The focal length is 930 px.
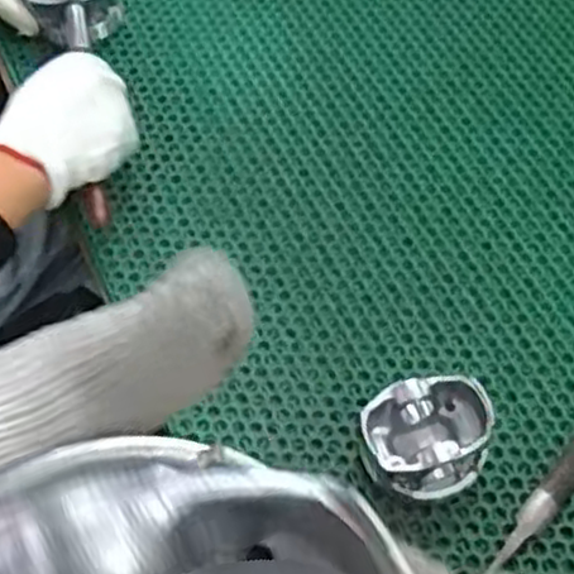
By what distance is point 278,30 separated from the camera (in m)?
0.818

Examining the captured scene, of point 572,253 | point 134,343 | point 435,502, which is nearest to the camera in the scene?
point 134,343

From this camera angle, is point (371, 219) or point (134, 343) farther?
point (371, 219)

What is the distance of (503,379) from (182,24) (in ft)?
1.401

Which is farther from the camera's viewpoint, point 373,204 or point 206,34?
point 206,34

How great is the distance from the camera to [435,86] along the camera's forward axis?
2.557 ft

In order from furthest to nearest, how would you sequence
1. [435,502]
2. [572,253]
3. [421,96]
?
[421,96], [572,253], [435,502]

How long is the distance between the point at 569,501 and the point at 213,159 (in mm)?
373

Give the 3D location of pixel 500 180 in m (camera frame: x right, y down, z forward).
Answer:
(0.169, -0.085, 0.731)

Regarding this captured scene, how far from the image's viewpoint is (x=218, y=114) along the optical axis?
77.1 cm

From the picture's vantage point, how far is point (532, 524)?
1.937 ft

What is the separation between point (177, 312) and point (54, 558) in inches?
1.82

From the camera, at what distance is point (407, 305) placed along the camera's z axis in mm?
676

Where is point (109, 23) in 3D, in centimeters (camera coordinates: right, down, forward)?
(-15.4, -22.9, 80.2)

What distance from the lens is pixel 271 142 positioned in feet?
2.476

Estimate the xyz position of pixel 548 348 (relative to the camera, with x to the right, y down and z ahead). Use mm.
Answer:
(185, 43, 656)

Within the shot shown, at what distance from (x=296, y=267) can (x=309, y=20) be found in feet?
0.848

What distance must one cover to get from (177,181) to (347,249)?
151mm

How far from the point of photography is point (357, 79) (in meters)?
0.788

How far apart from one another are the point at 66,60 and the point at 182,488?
0.619 m

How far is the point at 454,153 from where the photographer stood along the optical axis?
74.4 cm

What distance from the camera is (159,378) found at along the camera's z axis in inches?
6.21
